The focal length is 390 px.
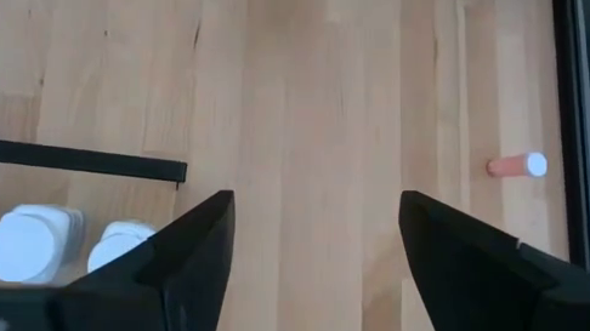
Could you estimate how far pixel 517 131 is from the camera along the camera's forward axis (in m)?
0.517

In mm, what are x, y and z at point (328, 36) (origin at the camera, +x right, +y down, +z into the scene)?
(38, -147, 448)

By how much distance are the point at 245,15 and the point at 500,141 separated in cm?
35.0

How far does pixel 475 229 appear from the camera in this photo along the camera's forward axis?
8.5 centimetres

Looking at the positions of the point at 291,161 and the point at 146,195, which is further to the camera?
the point at 291,161

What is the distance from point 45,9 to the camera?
1.171ft

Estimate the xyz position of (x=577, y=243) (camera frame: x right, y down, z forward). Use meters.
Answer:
(0.354, 0.097, 0.516)

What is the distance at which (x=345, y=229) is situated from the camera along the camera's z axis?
431 mm

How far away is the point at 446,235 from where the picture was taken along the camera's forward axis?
0.083m

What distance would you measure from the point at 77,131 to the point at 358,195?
0.294m

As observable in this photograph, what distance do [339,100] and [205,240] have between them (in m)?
0.379

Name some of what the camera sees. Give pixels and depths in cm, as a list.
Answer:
- pink bottle (518, 165): 45.3 cm

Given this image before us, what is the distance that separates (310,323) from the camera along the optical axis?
0.410 m

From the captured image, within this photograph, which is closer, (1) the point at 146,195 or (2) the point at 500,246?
(2) the point at 500,246

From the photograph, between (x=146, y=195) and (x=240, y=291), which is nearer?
(x=146, y=195)

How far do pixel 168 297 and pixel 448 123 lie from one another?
1.562ft

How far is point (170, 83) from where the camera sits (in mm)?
388

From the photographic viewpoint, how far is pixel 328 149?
43.4 cm
